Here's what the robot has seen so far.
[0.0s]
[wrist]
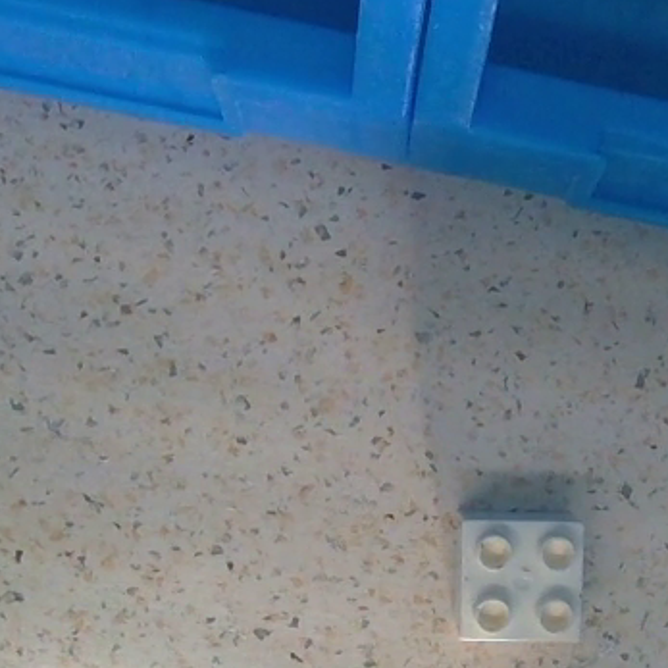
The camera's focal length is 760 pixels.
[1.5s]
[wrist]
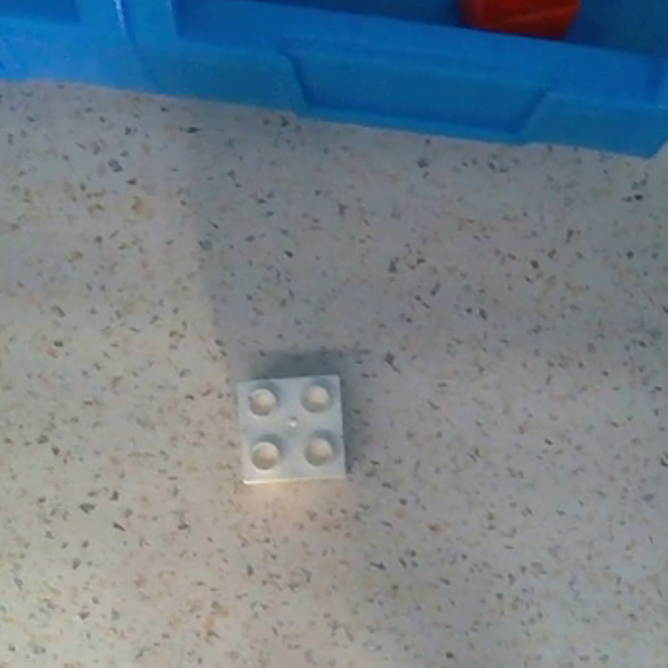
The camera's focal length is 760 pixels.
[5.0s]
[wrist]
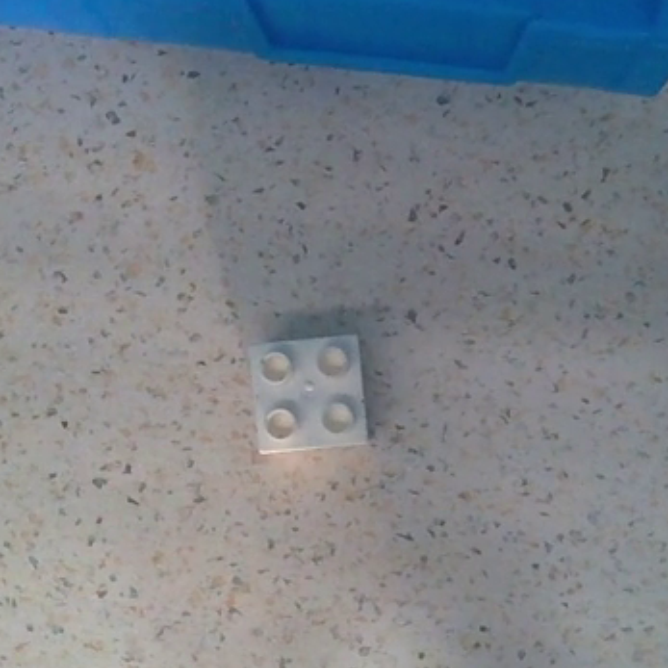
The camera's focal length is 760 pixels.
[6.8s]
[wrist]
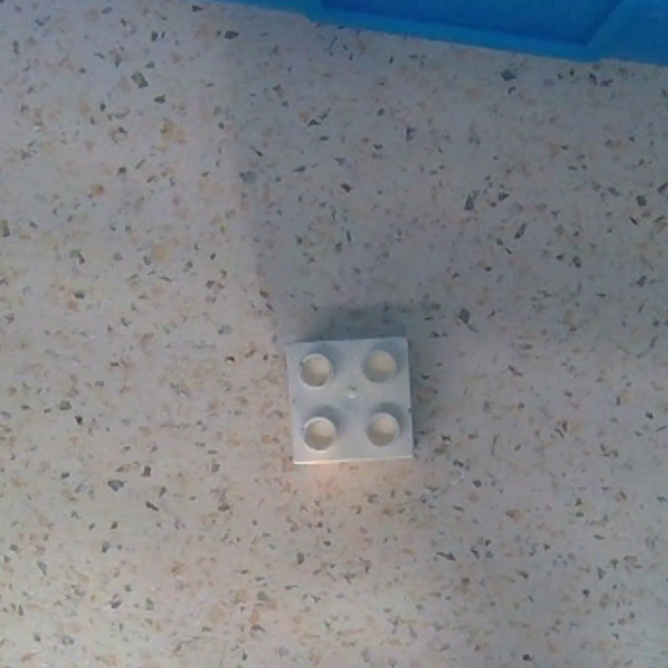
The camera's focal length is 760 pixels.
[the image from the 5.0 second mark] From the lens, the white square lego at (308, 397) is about 0.215 meters away.
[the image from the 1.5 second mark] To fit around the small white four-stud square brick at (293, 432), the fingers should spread 0.031 meters.
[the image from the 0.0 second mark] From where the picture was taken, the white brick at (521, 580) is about 0.194 meters away.
